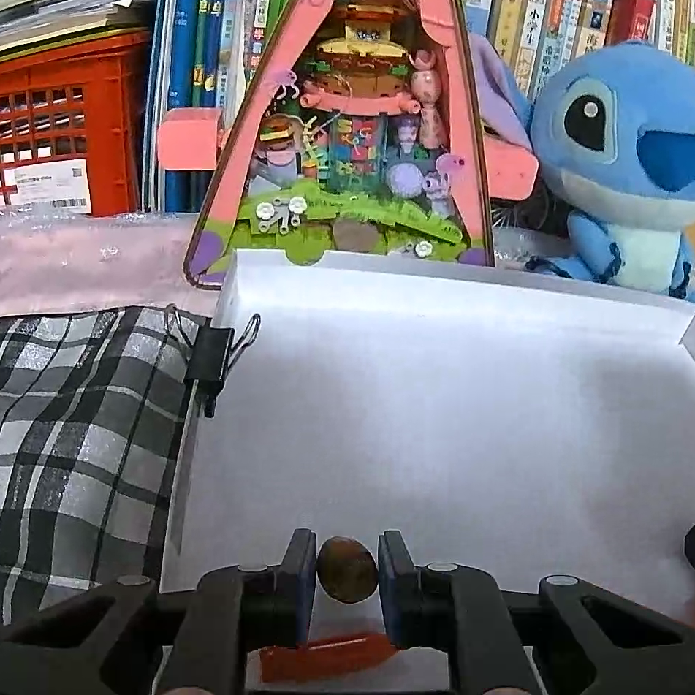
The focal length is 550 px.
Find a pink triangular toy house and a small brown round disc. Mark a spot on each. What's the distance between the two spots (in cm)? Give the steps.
Pink triangular toy house: pixel (346, 134), depth ≈ 26.8 cm
Small brown round disc: pixel (346, 573), depth ≈ 14.3 cm
Offset in the image plane ≈ 19.3 cm
Depth offset = 26.8 - 14.3 = 12.5 cm
Distance = √(offset in the image plane² + depth offset²) = √(19.3² + 12.5²) = 23.0 cm
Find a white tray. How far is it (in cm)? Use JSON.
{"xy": [457, 275], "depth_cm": 28.4}
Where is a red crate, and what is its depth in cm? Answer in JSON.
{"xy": [11, 126], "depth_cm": 29.4}
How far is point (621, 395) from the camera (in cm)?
26.7
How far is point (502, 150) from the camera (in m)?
0.295
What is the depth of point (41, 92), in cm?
27.8
